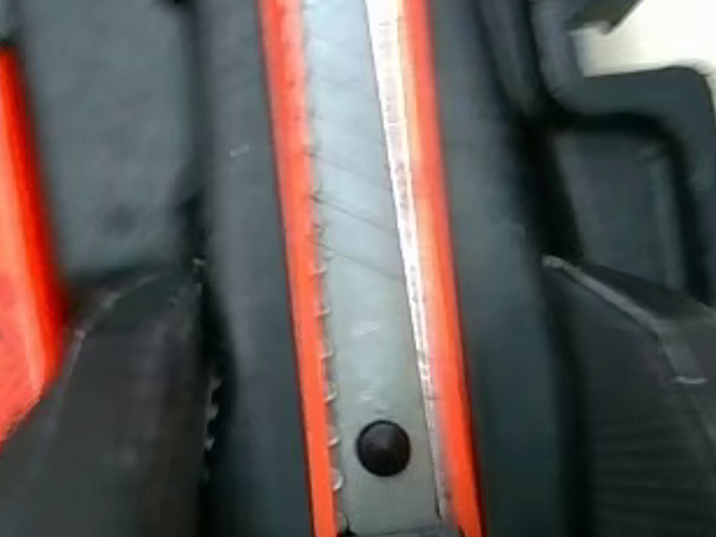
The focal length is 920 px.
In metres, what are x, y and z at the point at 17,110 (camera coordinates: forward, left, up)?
(0.097, 0.037, 0.017)

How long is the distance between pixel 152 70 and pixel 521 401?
5.2 cm

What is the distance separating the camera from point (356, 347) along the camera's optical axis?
0.089 metres

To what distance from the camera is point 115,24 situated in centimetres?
9.9

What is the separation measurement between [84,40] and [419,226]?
0.042 meters

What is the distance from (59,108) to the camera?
0.318 ft

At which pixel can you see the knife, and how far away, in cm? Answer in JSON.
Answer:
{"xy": [370, 19], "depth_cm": 9.5}

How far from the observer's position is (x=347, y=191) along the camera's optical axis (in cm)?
9.3

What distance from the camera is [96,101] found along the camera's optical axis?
0.320 feet

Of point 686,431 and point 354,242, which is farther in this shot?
point 354,242

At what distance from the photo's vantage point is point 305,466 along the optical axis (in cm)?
8.4

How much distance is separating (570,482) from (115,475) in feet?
0.141

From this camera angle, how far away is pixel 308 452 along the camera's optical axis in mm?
85

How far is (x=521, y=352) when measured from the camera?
87 mm

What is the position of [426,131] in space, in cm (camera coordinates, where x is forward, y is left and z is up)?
(9.2, -0.7, 1.4)

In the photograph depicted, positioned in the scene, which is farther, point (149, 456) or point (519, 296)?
point (519, 296)
